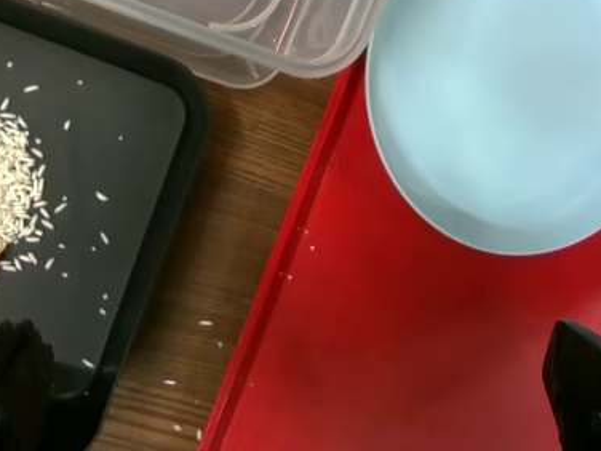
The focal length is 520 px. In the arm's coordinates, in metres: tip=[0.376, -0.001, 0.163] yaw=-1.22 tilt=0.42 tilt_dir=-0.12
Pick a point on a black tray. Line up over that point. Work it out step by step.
Black tray: at (131, 138)
Spot straight below the gripper: (229, 202)
Error right in the picture ≈ -0.047 m
Error up in the picture ≈ 0.032 m
Picture right, in the arm's axes = (cos(yaw), sin(yaw)) = (cos(-1.22), sin(-1.22)) = (0.344, -0.939)
Picture up, in the arm's axes = (-sin(yaw), cos(yaw)) = (0.939, 0.344)
Move = error right × picture right + error up × picture up = -0.047 × (0.344, -0.939) + 0.032 × (0.939, 0.344) = (0.014, 0.055) m
Goal = tip + move = (0.376, -0.001) + (0.014, 0.055) = (0.390, 0.054) m
Distance to move = √(0.014² + 0.055²) = 0.057 m
Already lined up (within 0.02 m)? 0.057 ≥ 0.02, so no
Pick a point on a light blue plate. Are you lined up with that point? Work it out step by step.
Light blue plate: at (521, 66)
Spot straight below the gripper: (229, 202)
Error right in the picture ≈ 0.161 m
Error up in the picture ≈ 0.073 m
Picture right, in the arm's axes = (cos(yaw), sin(yaw)) = (cos(-1.22), sin(-1.22)) = (0.344, -0.939)
Picture up, in the arm's axes = (-sin(yaw), cos(yaw)) = (0.939, 0.344)
Move = error right × picture right + error up × picture up = 0.161 × (0.344, -0.939) + 0.073 × (0.939, 0.344) = (0.124, -0.126) m
Goal = tip + move = (0.376, -0.001) + (0.124, -0.126) = (0.500, -0.127) m
Distance to move = √(0.124² + (-0.126)²) = 0.177 m
Lined up (within 0.02 m)? 0.177 ≥ 0.02, so no
